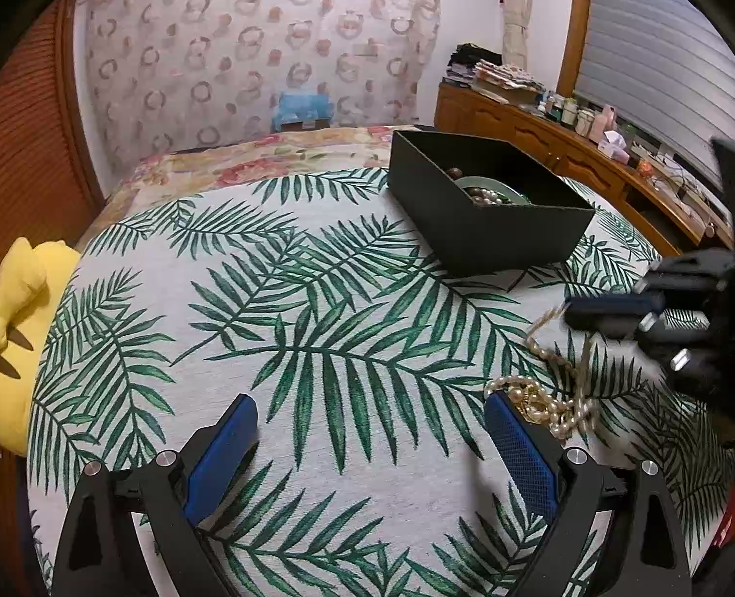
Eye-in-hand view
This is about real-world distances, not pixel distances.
est. distance the spot at (287, 380) to the spot at (571, 100):
2013 mm
deeper object, the spot at (480, 146) vs the spot at (530, 294):
the spot at (480, 146)
the spot at (287, 380) range from camera:
135 mm
Distance (the spot at (384, 244), the spot at (545, 295)):
121 mm
the spot at (530, 294) to the spot at (265, 147) dist:
1203 mm
lens-to-spot at (384, 244) distance:
206 mm
closer: the spot at (265, 147) or the spot at (545, 295):
the spot at (545, 295)
